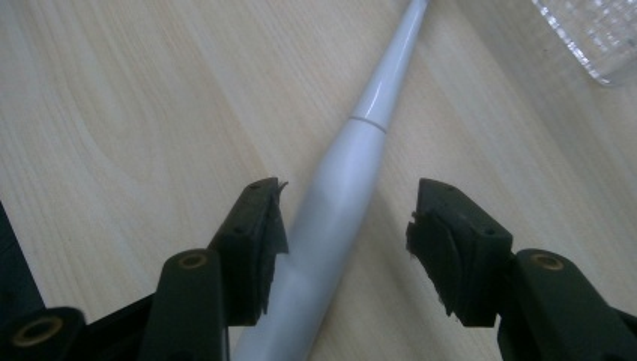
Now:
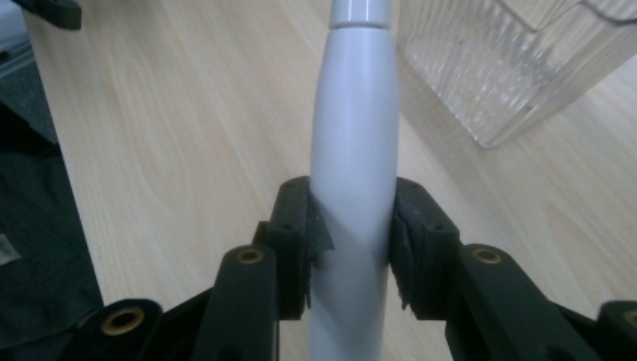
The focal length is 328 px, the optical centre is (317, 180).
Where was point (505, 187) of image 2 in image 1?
[629, 144]
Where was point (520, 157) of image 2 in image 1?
out of view
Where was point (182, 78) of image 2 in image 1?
out of view
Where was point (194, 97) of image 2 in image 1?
[152, 4]
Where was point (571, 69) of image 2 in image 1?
out of view
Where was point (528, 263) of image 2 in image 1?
out of view
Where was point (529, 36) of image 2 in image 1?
out of view
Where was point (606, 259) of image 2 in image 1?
out of view
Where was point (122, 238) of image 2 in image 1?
[66, 224]
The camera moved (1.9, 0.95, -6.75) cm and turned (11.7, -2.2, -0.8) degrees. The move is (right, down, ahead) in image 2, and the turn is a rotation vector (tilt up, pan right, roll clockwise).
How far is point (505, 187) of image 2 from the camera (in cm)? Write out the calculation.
In image 1: (629, 144)
Lens distortion: small
Without the rotation = (629, 144) rotated by (-11.7, 2.2, 0.8) degrees = (654, 216)
Disparity in x = 654 - 505 = 149 px
Pixels from centre = 654 - 317 = 337 px
Depth = (focal length · move right - pixels from centre · move ahead) / disparity = (328 · 1.9 - 337 · (-6.75)) / 149 = (623.2 - (-2274.75)) / 149 = 2897.95 / 149 = 19.4 cm
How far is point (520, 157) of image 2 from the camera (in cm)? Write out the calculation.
In image 1: out of view, so can't triangulate
Depth by eye ≈ 19.9 cm
